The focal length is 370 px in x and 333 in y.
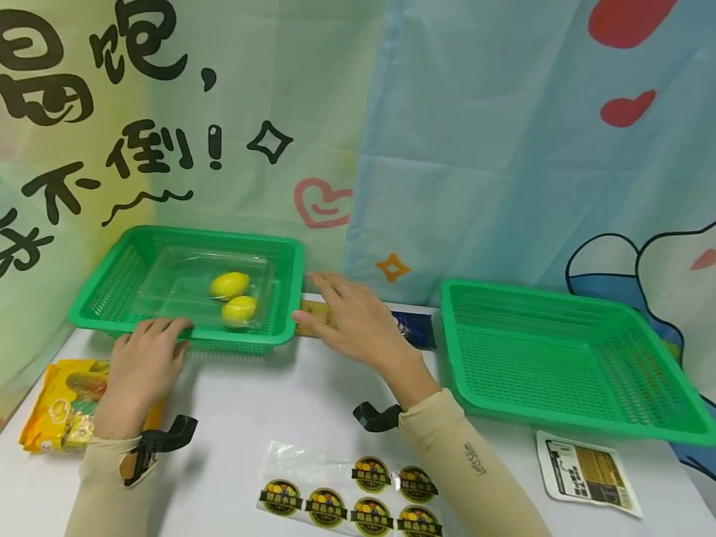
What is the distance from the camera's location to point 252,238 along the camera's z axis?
2.295 feet

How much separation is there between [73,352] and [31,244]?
22.4 centimetres

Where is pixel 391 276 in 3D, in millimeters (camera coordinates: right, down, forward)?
(62, 17, 718)

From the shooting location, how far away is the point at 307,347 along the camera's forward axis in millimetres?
652

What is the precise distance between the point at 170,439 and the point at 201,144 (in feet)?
1.497

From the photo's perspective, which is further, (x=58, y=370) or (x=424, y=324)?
(x=424, y=324)

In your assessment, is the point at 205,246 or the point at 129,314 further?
the point at 205,246

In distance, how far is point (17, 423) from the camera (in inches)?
17.88

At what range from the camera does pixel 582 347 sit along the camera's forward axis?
0.749 meters

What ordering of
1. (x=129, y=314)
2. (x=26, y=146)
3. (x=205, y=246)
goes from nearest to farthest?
(x=26, y=146) → (x=129, y=314) → (x=205, y=246)

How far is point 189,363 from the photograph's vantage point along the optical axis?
1.936 feet

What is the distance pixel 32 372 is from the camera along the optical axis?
0.484 metres

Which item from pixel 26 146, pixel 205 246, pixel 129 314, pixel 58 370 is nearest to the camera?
pixel 26 146

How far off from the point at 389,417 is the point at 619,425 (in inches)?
15.58

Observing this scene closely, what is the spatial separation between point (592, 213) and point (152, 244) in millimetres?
755

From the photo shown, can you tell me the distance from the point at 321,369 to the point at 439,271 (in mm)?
299

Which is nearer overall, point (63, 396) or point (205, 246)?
point (63, 396)

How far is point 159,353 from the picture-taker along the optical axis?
0.415m

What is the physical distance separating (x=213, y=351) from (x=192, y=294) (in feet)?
0.429

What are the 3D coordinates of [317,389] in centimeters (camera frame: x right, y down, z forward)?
(-6.5, 21.5, 58.1)

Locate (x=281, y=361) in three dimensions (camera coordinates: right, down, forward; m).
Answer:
(-0.129, 0.177, 0.614)

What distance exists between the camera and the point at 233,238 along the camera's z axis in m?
0.691

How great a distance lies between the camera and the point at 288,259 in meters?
0.693
